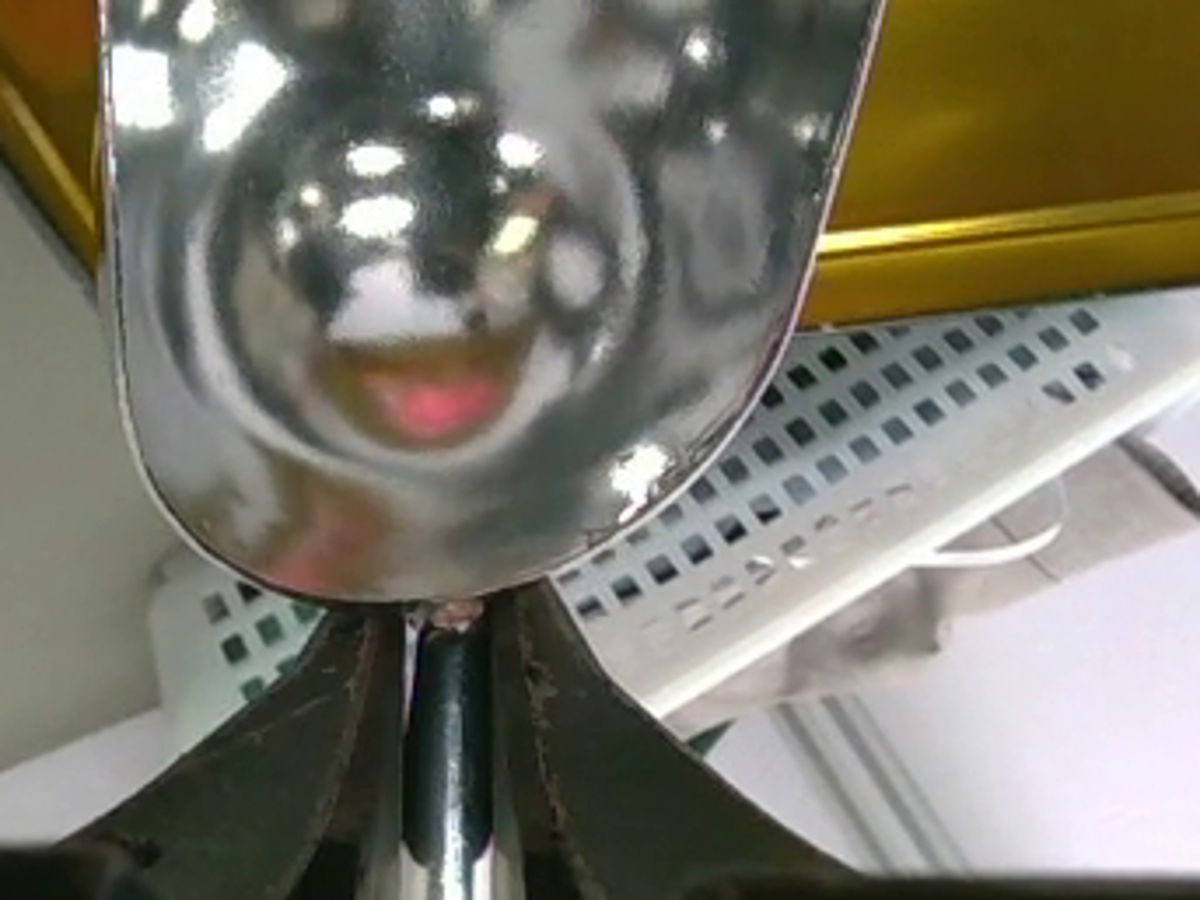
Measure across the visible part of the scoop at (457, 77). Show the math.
Physical span ≈ 5.9 cm
Edges: (103, 77), (858, 77)
Span in pixels = 858 - 103 = 755 px
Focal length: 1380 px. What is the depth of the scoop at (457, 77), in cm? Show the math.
Depth = focal length × physical span / span in pixels = 1380 × 5.9 / 755 = 10.8 cm
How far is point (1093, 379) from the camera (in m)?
0.36
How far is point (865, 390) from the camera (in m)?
0.37
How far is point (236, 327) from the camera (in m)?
0.11
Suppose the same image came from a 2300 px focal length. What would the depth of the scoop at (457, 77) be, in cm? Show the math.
Depth = focal length × physical span / span in pixels = 2300 × 5.9 / 755 = 18.0 cm
